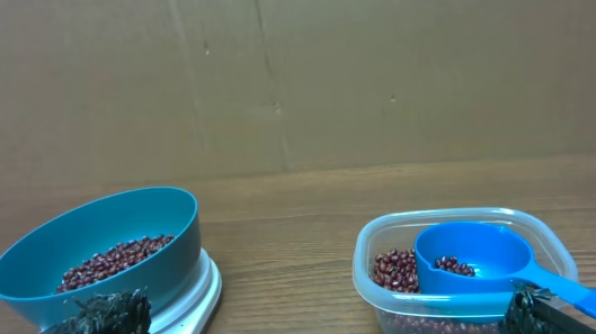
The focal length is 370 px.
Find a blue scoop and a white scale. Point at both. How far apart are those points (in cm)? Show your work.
Blue scoop: at (483, 244), depth ≈ 31.9 cm
White scale: at (180, 319), depth ≈ 32.4 cm
Offset in the image plane ≈ 27.6 cm
Depth offset = 32.4 − 31.9 = 0.5 cm
Straight-line distance = √(offset in the image plane² + depth offset²) = √(27.6² + 0.5²) = 27.6 cm
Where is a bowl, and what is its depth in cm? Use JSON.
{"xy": [133, 214], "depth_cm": 40.0}
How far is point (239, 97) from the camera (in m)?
0.612
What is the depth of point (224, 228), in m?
0.505
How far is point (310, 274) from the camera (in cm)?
39.4
